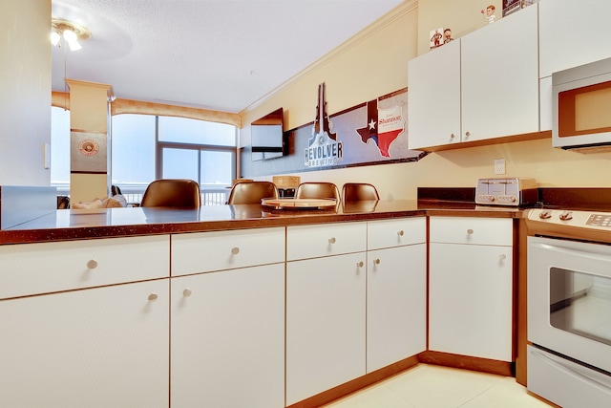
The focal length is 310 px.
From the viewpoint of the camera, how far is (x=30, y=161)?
3.97 feet

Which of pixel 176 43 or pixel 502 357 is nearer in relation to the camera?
pixel 502 357

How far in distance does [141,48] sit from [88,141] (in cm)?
215

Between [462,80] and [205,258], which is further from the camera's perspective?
[462,80]

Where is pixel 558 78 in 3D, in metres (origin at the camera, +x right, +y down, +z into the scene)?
(1.33, -0.66, 1.64)

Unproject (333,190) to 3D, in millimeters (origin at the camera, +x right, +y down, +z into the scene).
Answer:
(251, -119, 2783)

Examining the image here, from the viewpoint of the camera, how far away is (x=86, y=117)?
17.0 ft

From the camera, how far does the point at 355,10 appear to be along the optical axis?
10.2 ft

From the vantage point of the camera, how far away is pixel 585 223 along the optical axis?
1.29 meters

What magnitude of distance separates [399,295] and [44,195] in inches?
67.9

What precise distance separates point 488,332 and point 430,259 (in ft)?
1.55

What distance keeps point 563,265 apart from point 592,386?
49cm

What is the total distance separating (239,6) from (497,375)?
3.62 m

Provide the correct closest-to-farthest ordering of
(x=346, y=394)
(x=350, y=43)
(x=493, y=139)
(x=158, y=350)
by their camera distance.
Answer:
(x=158, y=350)
(x=346, y=394)
(x=493, y=139)
(x=350, y=43)

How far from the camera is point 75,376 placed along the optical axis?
92 cm

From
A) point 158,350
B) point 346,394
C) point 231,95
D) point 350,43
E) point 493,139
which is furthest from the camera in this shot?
point 231,95

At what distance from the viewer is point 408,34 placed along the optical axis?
298cm

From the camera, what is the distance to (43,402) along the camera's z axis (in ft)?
2.91

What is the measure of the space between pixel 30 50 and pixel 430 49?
2583mm

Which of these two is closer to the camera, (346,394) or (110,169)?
(346,394)

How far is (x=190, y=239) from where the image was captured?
1076 millimetres

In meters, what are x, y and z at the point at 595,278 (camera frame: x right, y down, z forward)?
(1.21, 0.31, 1.31)

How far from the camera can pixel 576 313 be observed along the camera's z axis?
4.53 feet
